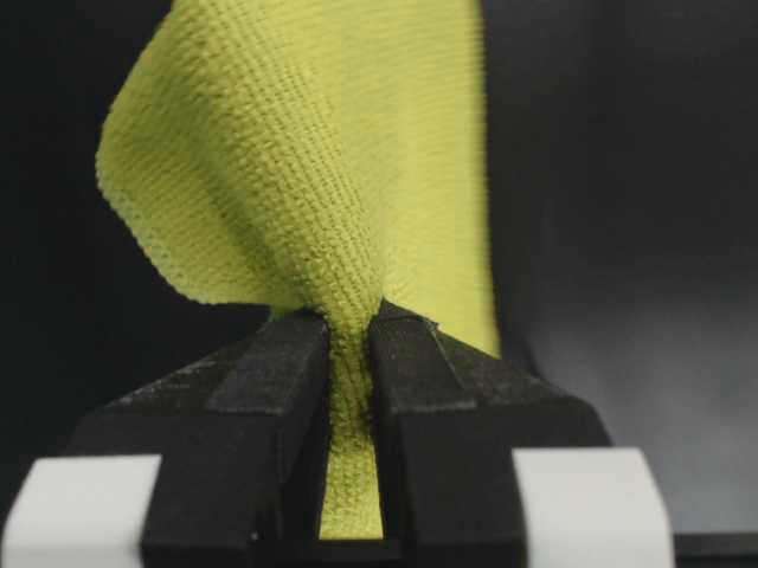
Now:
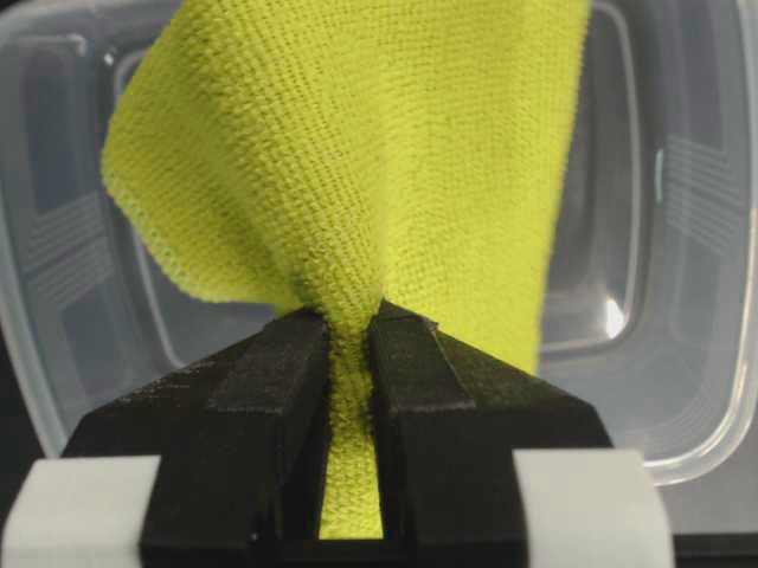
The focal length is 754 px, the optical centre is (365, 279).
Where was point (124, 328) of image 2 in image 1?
out of view
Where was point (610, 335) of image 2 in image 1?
out of view
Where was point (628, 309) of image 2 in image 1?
out of view
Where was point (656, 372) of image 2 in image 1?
out of view
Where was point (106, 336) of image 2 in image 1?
out of view
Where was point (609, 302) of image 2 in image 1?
out of view
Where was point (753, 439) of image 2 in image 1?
out of view
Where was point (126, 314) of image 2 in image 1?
out of view
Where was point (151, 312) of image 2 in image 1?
out of view
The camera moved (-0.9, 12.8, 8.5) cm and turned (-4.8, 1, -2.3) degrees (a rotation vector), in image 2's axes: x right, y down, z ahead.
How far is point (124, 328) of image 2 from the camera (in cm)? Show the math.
Same point in image 1: out of view, so can't triangulate
Depth by eye ≈ 25.9 cm
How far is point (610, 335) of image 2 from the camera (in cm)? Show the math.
Same point in image 1: out of view, so can't triangulate
Depth by eye ≈ 25.5 cm
